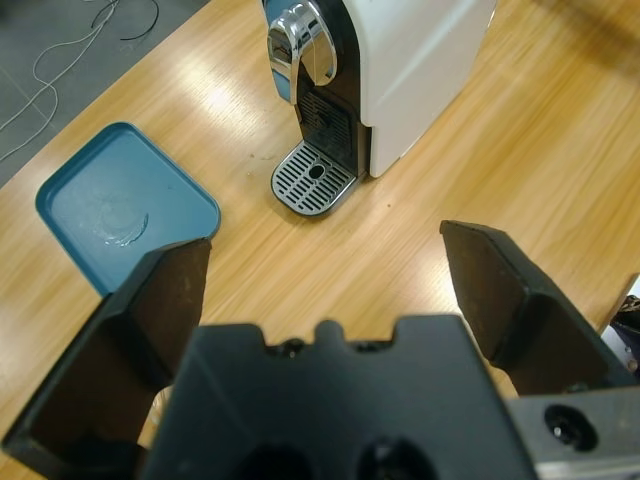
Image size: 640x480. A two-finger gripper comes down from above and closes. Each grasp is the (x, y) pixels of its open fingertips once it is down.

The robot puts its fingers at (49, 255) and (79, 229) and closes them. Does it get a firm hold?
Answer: Yes

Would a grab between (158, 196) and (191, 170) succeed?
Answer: No

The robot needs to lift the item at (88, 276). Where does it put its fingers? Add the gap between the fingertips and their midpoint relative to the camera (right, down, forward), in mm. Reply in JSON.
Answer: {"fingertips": [[144, 152], [161, 138]], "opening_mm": 30, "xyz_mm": [-236, -155, 402]}

